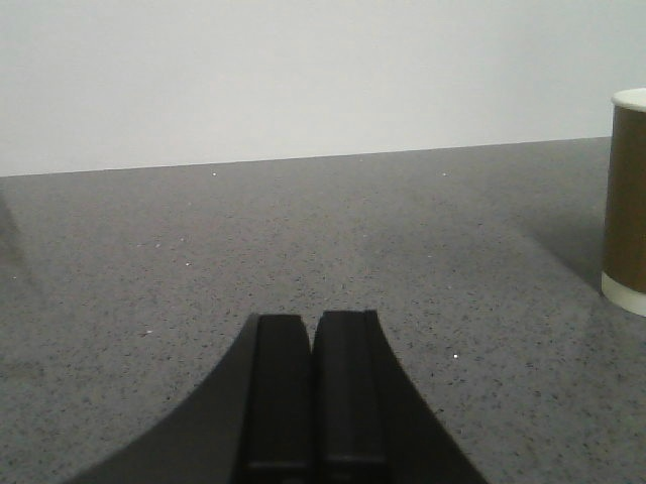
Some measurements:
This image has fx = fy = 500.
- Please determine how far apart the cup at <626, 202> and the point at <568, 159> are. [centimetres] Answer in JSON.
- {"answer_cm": 36}
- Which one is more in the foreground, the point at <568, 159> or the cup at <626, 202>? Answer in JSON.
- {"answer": "cup at <626, 202>"}
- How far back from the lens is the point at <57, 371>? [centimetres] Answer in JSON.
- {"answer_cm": 29}
